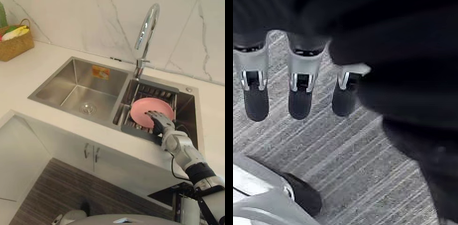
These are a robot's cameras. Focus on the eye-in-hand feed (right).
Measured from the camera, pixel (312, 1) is 3 inches away.
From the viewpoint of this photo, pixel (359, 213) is 20 inches away.
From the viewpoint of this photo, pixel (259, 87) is 7 inches away.
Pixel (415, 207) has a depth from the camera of 20 inches.
